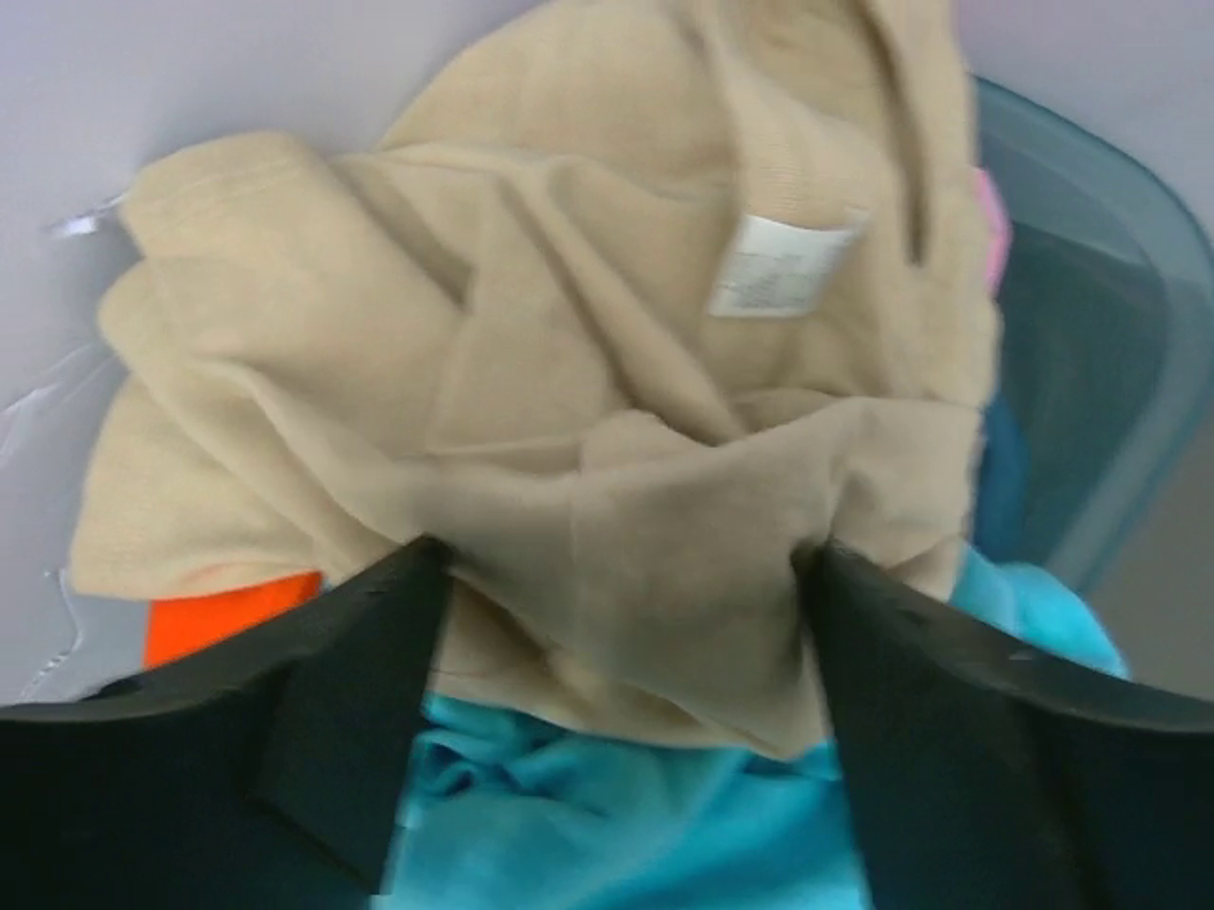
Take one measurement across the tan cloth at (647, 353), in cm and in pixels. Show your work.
True size: about 23.2 cm
Edges: (109, 292), (987, 392)
Size in the image = sqrt((987 - 109)^2 + (392 - 292)^2) = 884 px
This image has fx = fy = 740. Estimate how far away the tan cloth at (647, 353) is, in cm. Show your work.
Depth = focal length * true size / size in the image = 740 * 23.2 / 884 = 19.4 cm
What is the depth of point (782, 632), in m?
0.142
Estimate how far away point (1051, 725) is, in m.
0.063
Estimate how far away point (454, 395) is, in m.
0.171
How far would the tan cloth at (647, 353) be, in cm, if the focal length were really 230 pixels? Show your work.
Depth = focal length * true size / size in the image = 230 * 23.2 / 884 = 6.0 cm
